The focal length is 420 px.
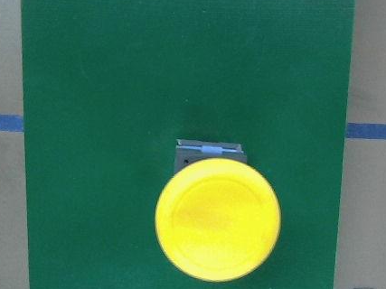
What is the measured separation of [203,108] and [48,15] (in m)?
0.08

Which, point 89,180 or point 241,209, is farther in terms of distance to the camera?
point 89,180

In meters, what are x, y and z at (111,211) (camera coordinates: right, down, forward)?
(-0.038, 0.032, 0.197)

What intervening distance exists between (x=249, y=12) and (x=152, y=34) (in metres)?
0.04

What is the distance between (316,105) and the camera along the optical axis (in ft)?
0.64

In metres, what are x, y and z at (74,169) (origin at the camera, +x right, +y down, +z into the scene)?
(-0.054, 0.011, 0.193)

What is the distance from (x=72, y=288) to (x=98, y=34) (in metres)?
0.12

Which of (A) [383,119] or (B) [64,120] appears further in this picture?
(A) [383,119]

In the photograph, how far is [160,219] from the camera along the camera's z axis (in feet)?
0.51

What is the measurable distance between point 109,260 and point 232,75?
10.4 centimetres

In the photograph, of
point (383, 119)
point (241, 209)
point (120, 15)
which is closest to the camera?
point (241, 209)

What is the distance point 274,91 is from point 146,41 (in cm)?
6.3

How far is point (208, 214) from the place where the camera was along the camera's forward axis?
0.15m

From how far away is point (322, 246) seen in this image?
0.20 metres

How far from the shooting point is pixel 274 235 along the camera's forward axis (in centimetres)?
15.8

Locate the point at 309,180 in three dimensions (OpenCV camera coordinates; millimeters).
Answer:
(55, 17, 200)

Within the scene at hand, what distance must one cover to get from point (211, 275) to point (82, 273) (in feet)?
0.25

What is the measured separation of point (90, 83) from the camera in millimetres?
189

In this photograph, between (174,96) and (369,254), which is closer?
(174,96)

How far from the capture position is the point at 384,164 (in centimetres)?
27.6

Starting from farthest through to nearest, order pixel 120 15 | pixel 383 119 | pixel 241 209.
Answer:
pixel 383 119 > pixel 120 15 > pixel 241 209

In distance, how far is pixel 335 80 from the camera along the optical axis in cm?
19.4

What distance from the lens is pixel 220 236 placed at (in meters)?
0.15
